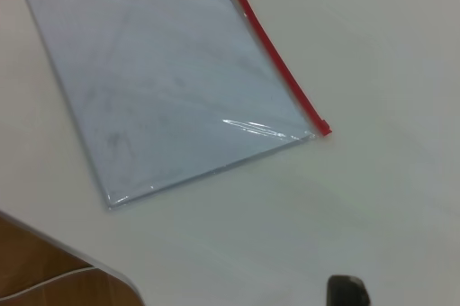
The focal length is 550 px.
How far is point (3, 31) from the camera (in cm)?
59.6
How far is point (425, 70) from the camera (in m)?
0.632
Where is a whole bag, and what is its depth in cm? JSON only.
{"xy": [170, 78], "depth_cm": 58.6}
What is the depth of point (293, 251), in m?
0.497
